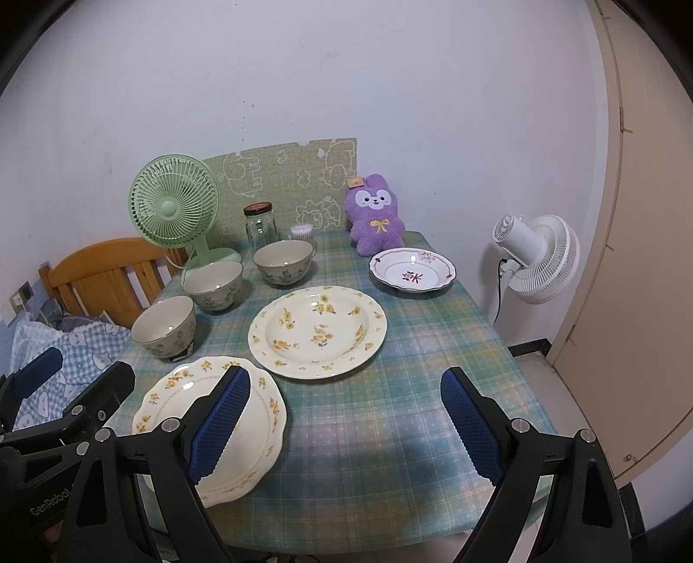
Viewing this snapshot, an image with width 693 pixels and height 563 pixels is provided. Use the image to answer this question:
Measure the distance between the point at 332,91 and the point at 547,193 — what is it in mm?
805

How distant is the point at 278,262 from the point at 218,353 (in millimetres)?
247

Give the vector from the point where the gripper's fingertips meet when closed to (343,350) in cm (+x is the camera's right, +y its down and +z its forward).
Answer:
(-0.2, 4.0, 24.8)

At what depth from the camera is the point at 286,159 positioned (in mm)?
640

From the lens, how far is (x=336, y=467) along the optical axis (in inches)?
9.64

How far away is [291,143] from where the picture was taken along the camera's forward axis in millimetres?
616

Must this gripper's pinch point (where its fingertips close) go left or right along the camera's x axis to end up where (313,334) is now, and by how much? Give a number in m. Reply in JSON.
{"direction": "left", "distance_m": 0.049}

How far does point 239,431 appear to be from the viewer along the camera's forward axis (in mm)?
276

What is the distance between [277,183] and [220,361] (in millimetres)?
525

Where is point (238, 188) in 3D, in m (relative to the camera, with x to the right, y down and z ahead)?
(-0.299, -0.308, 0.669)

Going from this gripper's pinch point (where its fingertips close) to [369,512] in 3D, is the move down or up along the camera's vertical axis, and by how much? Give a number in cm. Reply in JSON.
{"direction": "down", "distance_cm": 17.5}

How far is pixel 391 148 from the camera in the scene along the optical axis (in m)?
0.64

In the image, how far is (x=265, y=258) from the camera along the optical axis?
55.3 centimetres

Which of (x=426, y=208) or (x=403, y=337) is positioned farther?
(x=426, y=208)

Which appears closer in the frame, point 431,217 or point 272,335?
point 272,335

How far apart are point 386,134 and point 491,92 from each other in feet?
1.26

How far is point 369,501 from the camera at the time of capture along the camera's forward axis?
209 millimetres

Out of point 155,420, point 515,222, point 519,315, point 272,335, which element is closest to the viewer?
point 155,420

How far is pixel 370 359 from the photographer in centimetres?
37.3

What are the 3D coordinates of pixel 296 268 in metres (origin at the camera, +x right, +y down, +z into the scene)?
(-0.090, -0.054, 0.500)

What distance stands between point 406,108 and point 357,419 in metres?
0.73

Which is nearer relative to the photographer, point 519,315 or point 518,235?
point 518,235

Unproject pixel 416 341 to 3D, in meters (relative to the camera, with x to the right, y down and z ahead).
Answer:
(0.110, 0.068, 0.397)

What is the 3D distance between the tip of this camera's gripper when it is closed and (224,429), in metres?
0.07

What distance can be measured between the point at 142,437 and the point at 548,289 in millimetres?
811

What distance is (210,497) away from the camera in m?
0.19

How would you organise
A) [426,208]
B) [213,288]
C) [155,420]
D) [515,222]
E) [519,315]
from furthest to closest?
[519,315], [426,208], [515,222], [213,288], [155,420]
